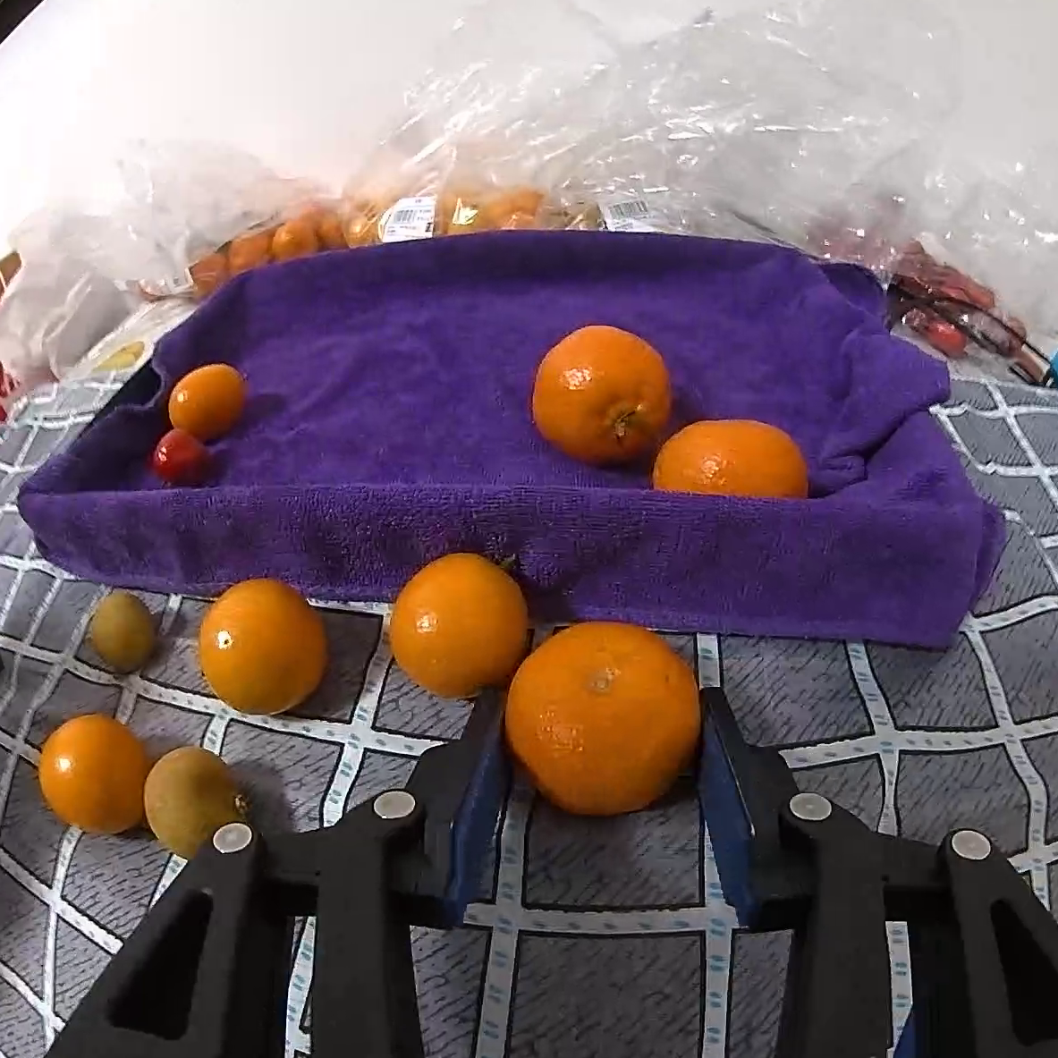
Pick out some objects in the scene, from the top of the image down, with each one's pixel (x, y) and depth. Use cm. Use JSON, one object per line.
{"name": "purple towel", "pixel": [386, 430], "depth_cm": 18.8}
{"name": "red cherry tomato", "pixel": [179, 457], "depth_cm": 15.8}

